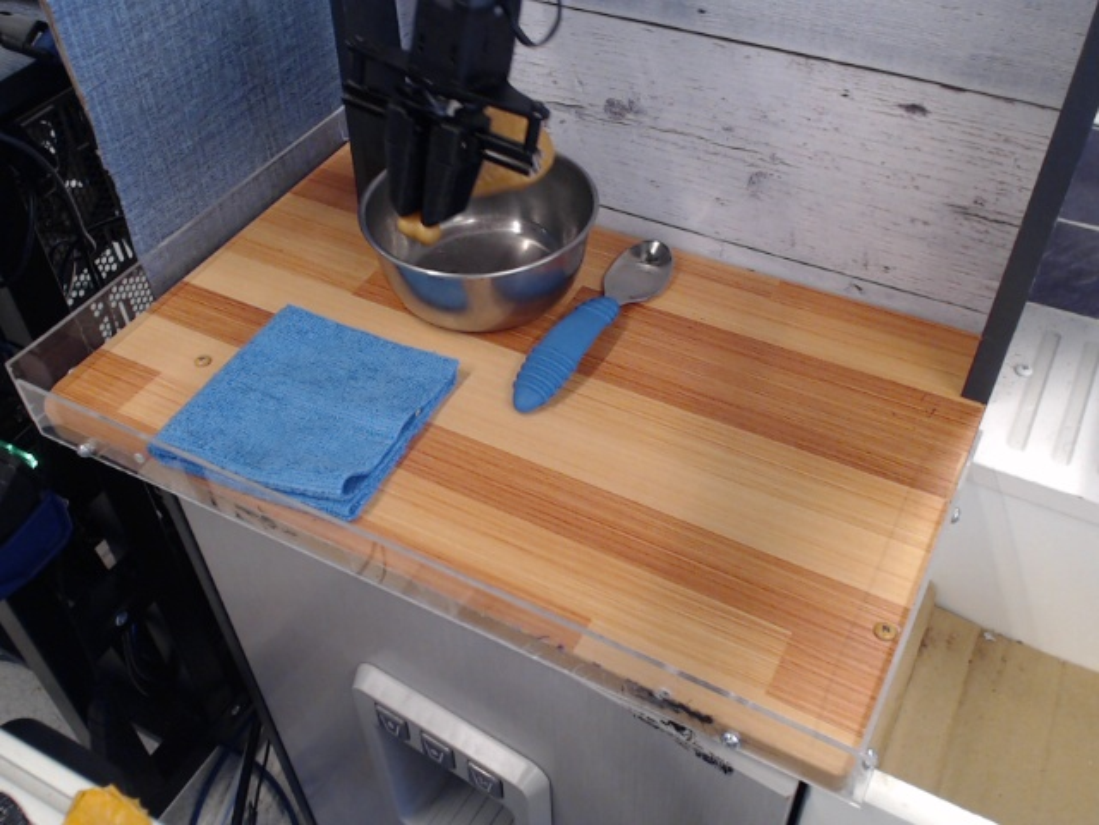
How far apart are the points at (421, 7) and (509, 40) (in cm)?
4.6
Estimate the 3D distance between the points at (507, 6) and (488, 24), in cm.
1.6
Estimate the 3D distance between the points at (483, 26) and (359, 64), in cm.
6.7
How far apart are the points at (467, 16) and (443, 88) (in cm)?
3.2
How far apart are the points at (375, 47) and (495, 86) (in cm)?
6.2
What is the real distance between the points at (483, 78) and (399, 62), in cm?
3.8
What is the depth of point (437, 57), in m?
0.449
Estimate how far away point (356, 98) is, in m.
0.485
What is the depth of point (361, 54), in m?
0.472
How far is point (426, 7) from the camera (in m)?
0.442
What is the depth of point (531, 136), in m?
0.454
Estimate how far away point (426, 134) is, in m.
0.475
